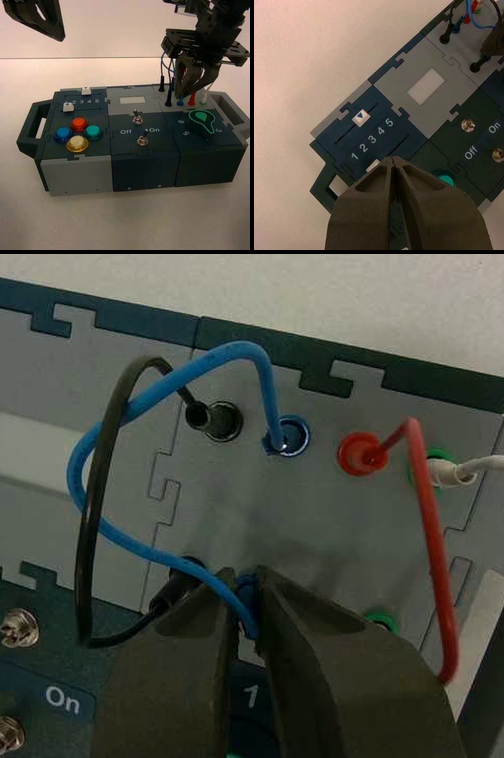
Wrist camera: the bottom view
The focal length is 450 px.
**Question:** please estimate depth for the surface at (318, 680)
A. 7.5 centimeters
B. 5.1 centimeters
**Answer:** A

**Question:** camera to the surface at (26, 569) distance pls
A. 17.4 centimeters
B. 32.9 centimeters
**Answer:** A

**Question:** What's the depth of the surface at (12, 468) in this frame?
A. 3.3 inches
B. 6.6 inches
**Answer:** B

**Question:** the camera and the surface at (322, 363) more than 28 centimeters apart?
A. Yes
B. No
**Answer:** B

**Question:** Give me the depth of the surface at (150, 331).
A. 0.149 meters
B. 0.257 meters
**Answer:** A

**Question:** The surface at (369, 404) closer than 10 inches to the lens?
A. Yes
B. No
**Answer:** A

